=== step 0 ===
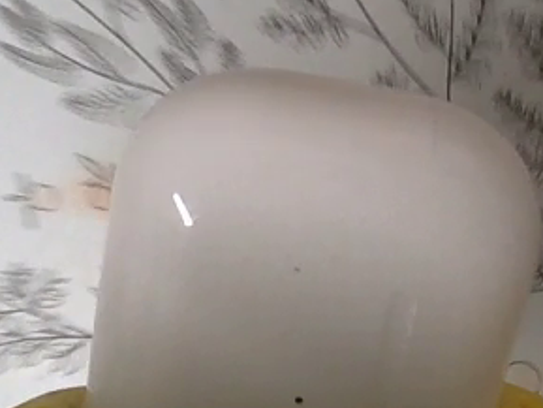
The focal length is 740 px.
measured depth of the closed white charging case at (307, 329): 7 cm.
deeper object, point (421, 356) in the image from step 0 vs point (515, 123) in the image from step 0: Point (515, 123) in the image from step 0.
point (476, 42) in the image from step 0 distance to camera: 15 cm.
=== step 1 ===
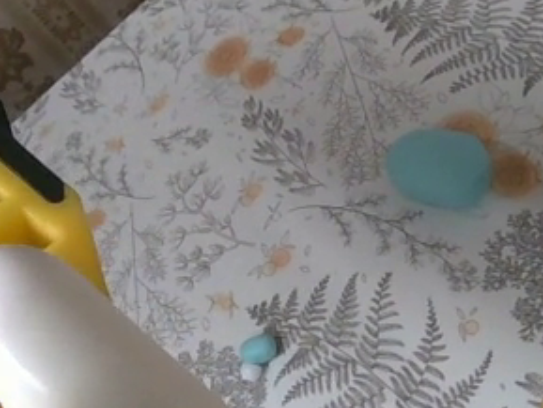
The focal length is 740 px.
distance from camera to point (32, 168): 15 cm.
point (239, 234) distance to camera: 48 cm.
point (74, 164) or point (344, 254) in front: Point (344, 254).
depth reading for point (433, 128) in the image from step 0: 7 cm.
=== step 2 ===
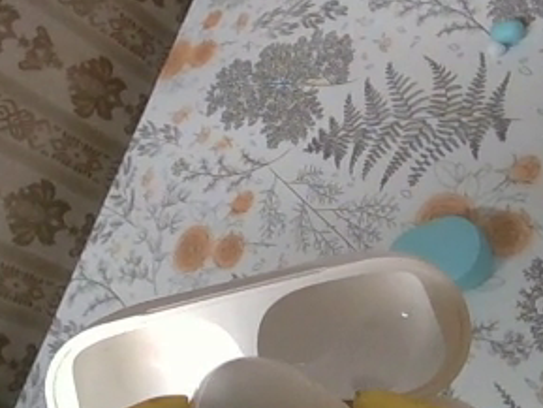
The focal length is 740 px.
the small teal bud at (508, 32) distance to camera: 46 cm.
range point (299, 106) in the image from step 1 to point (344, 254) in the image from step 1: 13 cm.
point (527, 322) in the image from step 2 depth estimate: 39 cm.
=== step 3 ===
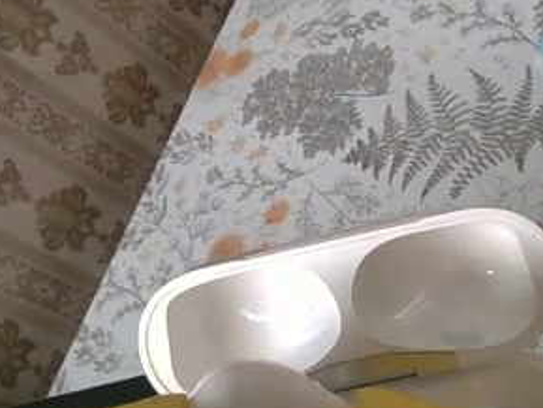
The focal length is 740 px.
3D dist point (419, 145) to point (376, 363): 41 cm.
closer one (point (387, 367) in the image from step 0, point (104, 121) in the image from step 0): Point (387, 367) in the image from step 0.
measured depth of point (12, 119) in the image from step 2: 70 cm.
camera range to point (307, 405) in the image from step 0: 7 cm.
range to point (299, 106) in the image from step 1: 51 cm.
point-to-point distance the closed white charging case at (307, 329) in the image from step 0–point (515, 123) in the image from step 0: 10 cm.
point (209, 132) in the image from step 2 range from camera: 63 cm.
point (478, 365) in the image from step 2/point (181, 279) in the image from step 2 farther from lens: Point (181, 279) in the image from step 2.
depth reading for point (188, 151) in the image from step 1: 54 cm.
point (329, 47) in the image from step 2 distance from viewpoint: 58 cm.
